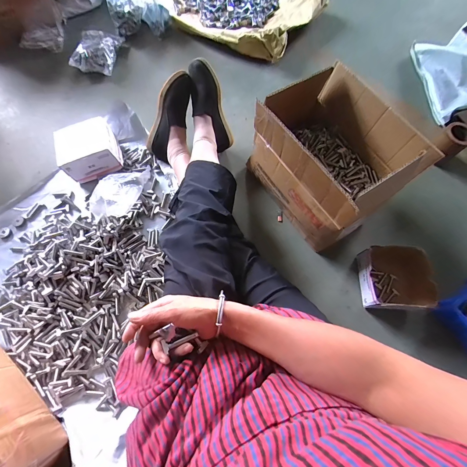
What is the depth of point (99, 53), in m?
0.896
